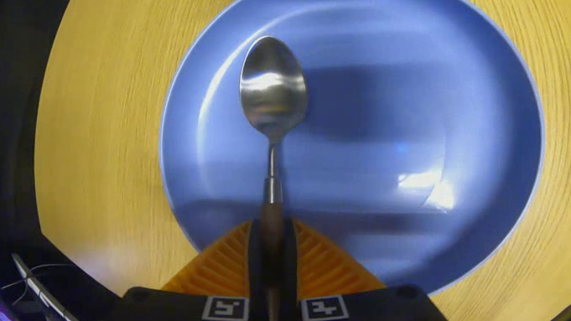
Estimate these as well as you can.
Give me the difference in range between pixel (136, 208) and the plate at (403, 58), the first being farther. Measure in inches. Answer: Around 3.1in.
which one closer to camera, pixel (246, 253) or pixel (335, 107)? Answer: Pixel (246, 253).
how far is pixel (335, 107) from the plate at (403, 58) in real life
Measure in inches. Answer: Around 1.9in.
Along the camera's viewing axis, how much farther is pixel (230, 245) than pixel (228, 279)? Measure in inches. Answer: Around 1.0in.
Camera distance of pixel (298, 214)? Measure in inches. Answer: Around 5.8in.
